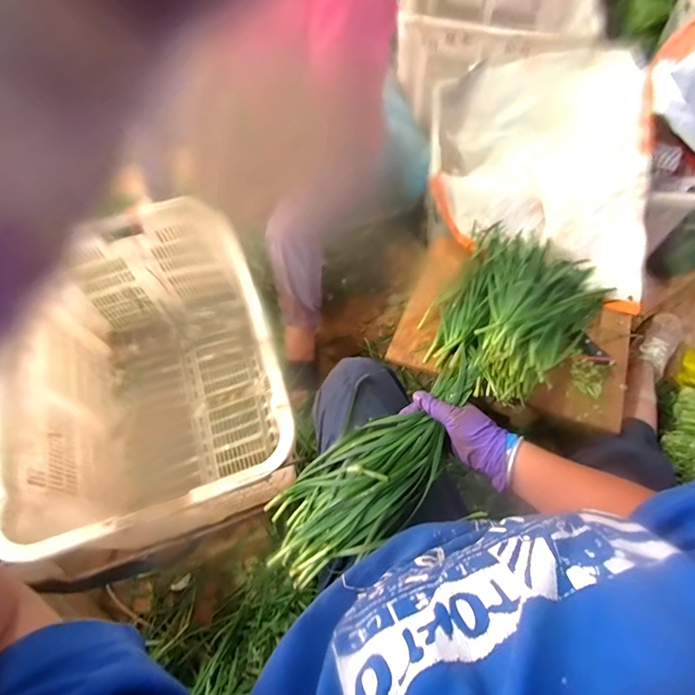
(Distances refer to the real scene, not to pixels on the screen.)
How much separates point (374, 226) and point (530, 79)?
603 millimetres

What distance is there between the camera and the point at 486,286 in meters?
0.910

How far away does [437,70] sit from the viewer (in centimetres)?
123.8

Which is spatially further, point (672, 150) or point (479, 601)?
point (672, 150)

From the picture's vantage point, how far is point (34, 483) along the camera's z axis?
0.738 metres

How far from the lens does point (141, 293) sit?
1238 mm

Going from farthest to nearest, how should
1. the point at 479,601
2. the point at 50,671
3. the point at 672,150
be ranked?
the point at 672,150 → the point at 479,601 → the point at 50,671

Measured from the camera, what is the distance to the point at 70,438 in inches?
35.89

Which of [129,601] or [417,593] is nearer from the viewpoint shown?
[417,593]

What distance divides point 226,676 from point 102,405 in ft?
2.399

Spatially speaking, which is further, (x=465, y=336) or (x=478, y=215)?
(x=478, y=215)

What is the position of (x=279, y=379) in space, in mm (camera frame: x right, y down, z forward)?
(-113, 53, 686)

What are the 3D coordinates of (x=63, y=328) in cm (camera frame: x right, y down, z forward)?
(-76.7, -5.2, 111.5)

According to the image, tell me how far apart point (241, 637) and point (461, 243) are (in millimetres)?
984

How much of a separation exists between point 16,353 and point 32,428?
166mm

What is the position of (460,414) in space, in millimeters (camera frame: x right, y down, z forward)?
(142, 84, 518)

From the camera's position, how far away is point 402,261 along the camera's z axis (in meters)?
1.315

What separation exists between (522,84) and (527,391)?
0.991 metres

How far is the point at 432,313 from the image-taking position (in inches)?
34.81

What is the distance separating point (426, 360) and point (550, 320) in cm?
25.1

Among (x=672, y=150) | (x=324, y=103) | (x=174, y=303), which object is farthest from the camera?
(x=174, y=303)

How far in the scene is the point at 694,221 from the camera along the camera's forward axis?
3.713 ft

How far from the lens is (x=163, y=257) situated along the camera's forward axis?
1.201 m
